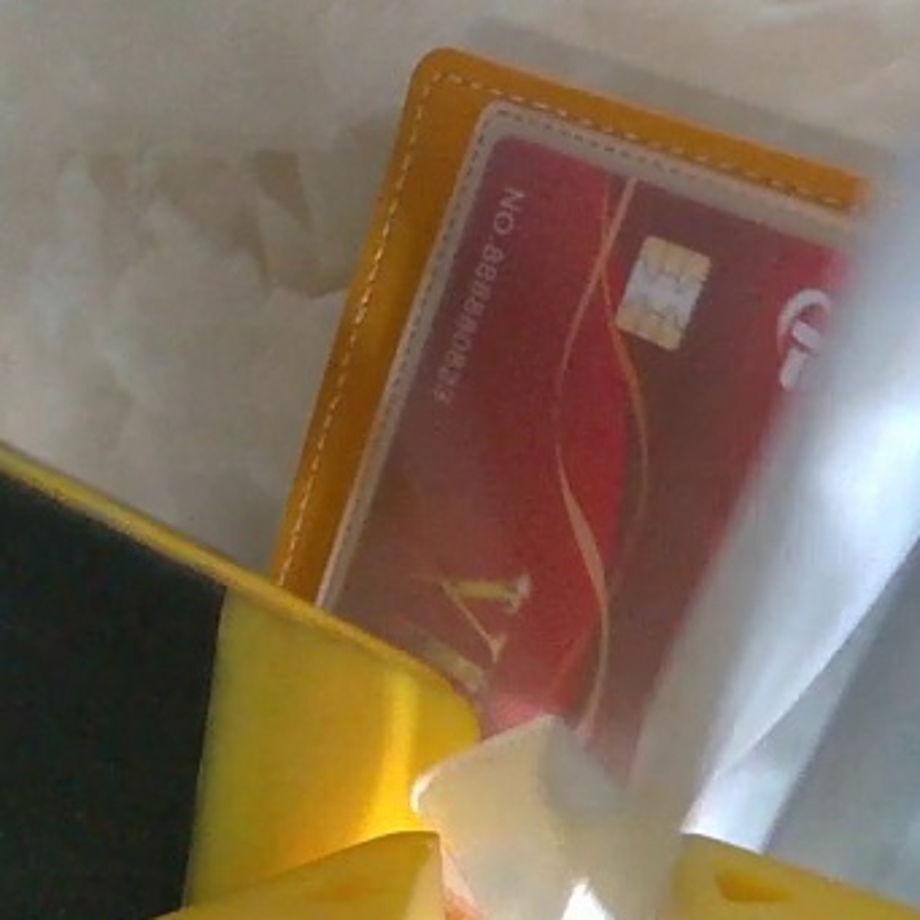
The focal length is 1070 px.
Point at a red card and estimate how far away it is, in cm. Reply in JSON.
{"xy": [613, 341], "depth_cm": 12.6}
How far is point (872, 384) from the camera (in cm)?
9.2
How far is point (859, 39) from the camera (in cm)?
11.6
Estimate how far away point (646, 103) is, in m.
0.128
